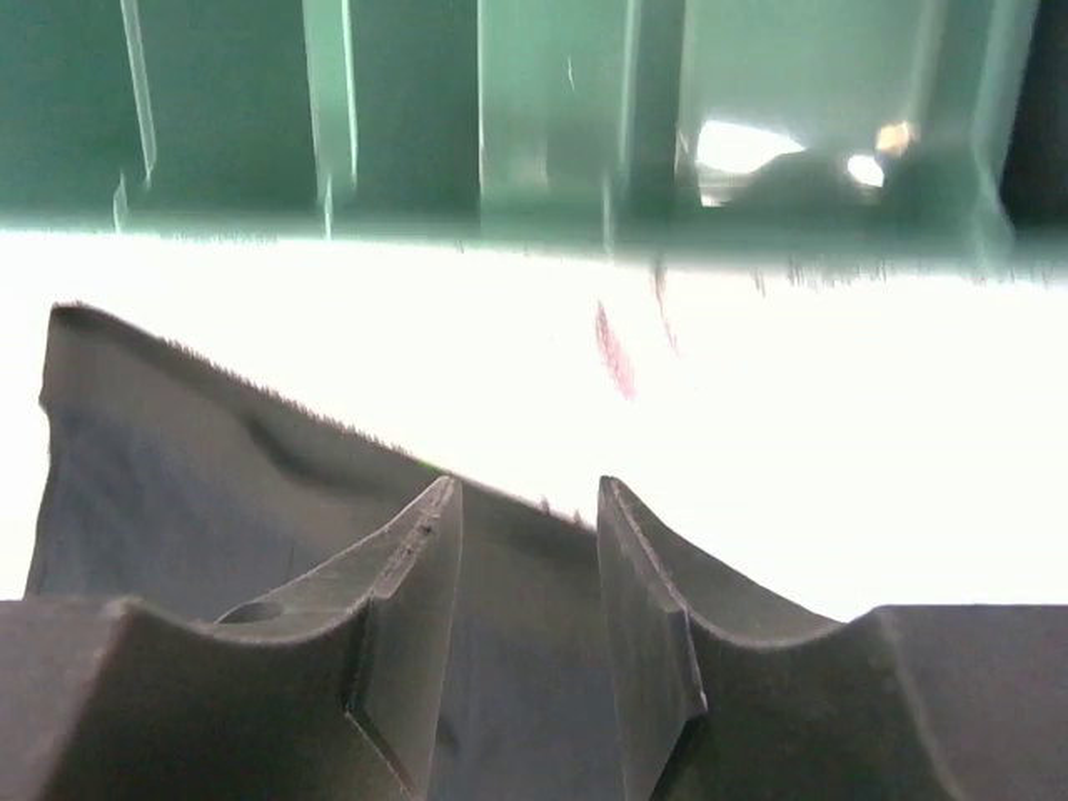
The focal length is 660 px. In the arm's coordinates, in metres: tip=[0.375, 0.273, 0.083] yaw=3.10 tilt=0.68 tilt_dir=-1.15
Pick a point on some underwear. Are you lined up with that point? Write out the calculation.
Underwear: at (202, 484)
Spot straight below the gripper: (605, 411)
Gap right in the picture ≈ -0.179 m
Gap up in the picture ≈ -0.051 m
Picture right, in the arm's axes = (cos(yaw), sin(yaw)) = (cos(3.10), sin(3.10)) = (-0.999, 0.042)
Picture up, in the arm's axes = (-sin(yaw), cos(yaw)) = (-0.042, -0.999)
Move = gap right × picture right + gap up × picture up = -0.179 × (-0.999, 0.042) + (-0.051) × (-0.042, -0.999) = (0.181, 0.043) m
Target = tip + move = (0.375, 0.273) + (0.181, 0.043) = (0.556, 0.316) m
Length of the move = √(0.181² + 0.043²) = 0.186 m
Lined up (within 0.02 m)? 0.186 ≥ 0.02, so no
